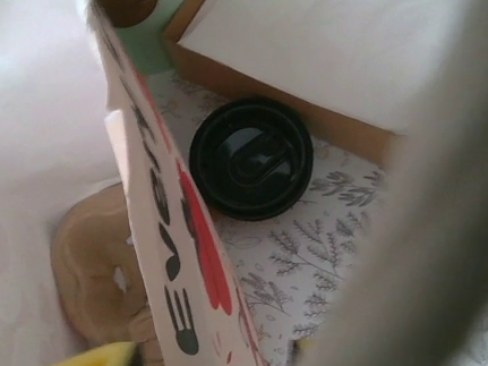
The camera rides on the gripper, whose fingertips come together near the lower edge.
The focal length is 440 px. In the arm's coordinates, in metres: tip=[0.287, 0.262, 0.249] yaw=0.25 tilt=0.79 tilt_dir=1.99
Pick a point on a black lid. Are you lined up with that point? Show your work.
Black lid: at (250, 153)
Where the gripper would land if lowered straight down: (272, 351)
Gap right in the picture ≈ -0.006 m
Gap up in the picture ≈ 0.138 m
Picture right, in the arm's axes = (cos(yaw), sin(yaw)) = (cos(0.25), sin(0.25)) = (0.969, 0.247)
Picture up, in the arm's axes = (-sin(yaw), cos(yaw)) = (-0.247, 0.969)
Move = gap right × picture right + gap up × picture up = -0.006 × (0.969, 0.247) + 0.138 × (-0.247, 0.969) = (-0.040, 0.132) m
Target = tip + move = (0.287, 0.262) + (-0.040, 0.132) = (0.247, 0.394) m
Length of the move = √((-0.040)² + 0.132²) = 0.138 m
Lined up (within 0.02 m)? 0.138 ≥ 0.02, so no
